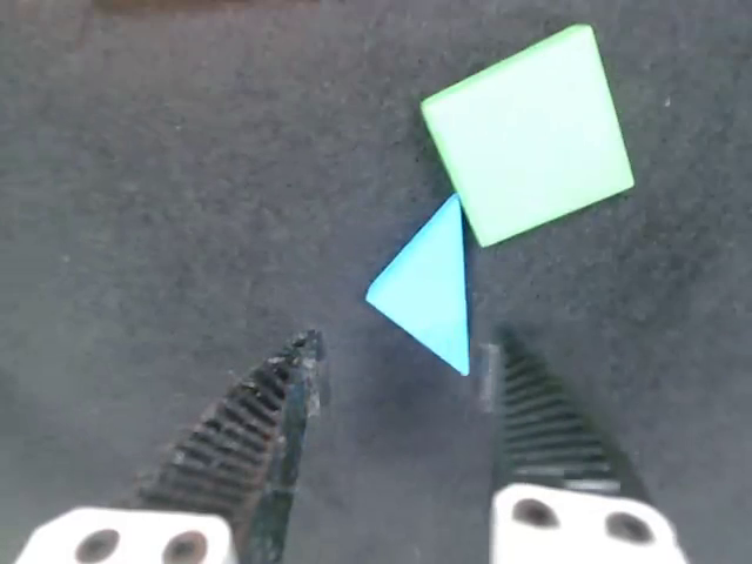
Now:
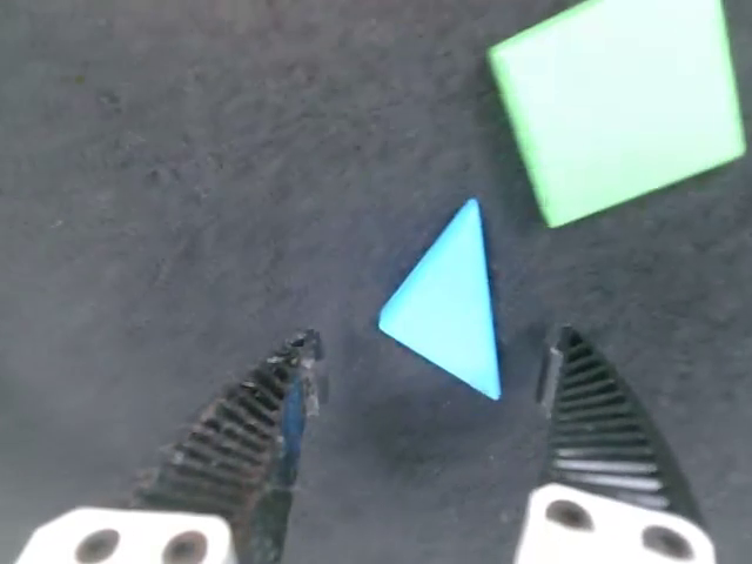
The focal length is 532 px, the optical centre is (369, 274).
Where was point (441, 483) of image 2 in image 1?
[412, 473]
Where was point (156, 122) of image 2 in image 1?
[146, 174]
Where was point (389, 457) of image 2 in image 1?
[365, 452]
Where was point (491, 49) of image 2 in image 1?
[422, 104]
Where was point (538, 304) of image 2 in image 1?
[484, 312]
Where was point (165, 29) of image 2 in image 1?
[150, 98]
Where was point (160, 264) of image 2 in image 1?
[153, 293]
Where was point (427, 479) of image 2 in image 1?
[400, 470]
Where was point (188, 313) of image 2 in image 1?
[180, 334]
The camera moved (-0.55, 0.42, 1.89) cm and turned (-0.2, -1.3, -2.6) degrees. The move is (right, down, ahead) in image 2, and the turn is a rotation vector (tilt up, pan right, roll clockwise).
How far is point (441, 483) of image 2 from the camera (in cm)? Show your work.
In image 1: (412, 473)
Lens distortion: small
With the camera's turn undone = (412, 473) rotated by (0.2, 1.3, 2.6) degrees = (415, 473)
Shift in x = 415 - 441 = -26 px
Pixels from centre = 415 - 369 = 46 px
Depth = (focal length · move right - pixels from centre · move ahead) / shift = (532 · (-0.55) - 46 · 1.89) / (-26) = (-292.6 - 86.94) / (-26) = -379.54 / (-26) = 14.6 cm
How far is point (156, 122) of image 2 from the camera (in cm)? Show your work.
In image 1: (146, 174)
Lens distortion: small
With the camera's turn undone = (146, 174) rotated by (0.2, 1.3, 2.6) degrees = (165, 163)
Shift in y = 163 - 122 = 41 px
Pixels from centre = 163 - 274 = -111 px
Depth = (focal length · move down - pixels from centre · move ahead) / shift = (532 · 0.42 - (-111) · 1.89) / 41 = (223.44 - (-209.79)) / 41 = 433.23 / 41 = 10.6 cm
